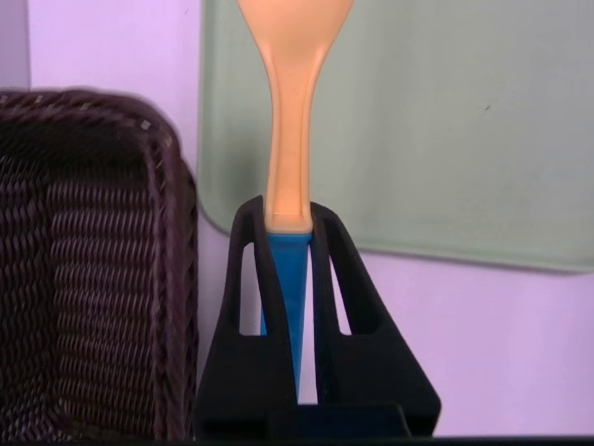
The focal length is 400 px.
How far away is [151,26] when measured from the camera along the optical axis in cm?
29.2

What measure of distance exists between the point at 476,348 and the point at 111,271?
0.902 ft

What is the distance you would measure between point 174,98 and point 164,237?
140mm

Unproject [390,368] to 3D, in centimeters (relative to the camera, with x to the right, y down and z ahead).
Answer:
(1.8, 2.8, 7.9)

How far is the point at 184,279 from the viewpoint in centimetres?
21.1

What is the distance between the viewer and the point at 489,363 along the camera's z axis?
0.869 ft

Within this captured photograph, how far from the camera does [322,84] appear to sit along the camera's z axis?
0.27m

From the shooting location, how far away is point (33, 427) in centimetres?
31.5

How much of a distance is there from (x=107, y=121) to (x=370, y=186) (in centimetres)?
16.3

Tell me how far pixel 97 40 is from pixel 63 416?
325 mm

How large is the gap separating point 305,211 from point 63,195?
268 millimetres

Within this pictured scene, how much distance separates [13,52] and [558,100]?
0.38 m

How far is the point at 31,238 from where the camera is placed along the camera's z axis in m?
0.30

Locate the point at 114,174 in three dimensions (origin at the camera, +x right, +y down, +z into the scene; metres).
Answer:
(-0.142, -0.038, 0.299)

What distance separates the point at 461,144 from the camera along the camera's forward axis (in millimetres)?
250

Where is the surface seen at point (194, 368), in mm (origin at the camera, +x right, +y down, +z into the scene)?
(-77, 109, 292)

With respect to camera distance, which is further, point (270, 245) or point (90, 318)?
point (90, 318)

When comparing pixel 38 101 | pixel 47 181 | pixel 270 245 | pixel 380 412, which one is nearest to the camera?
pixel 380 412

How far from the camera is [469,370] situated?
268mm

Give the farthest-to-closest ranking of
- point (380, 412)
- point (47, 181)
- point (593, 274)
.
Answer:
1. point (47, 181)
2. point (593, 274)
3. point (380, 412)

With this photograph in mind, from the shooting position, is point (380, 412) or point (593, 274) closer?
point (380, 412)

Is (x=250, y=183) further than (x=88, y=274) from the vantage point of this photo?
No

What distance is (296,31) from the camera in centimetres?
11.4
